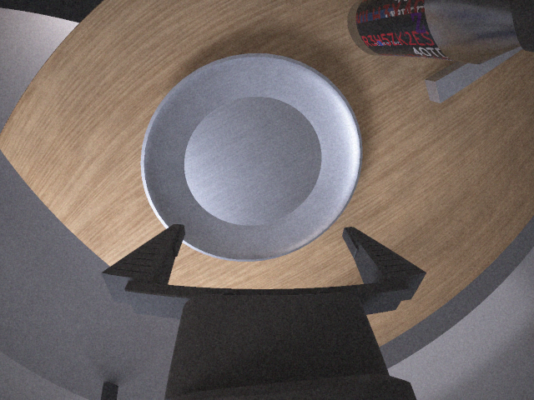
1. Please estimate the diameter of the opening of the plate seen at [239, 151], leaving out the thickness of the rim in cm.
19
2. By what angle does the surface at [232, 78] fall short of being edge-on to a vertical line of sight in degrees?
65
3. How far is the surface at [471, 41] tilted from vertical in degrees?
25
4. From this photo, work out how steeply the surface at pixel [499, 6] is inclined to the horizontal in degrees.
65
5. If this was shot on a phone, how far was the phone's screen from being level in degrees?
32
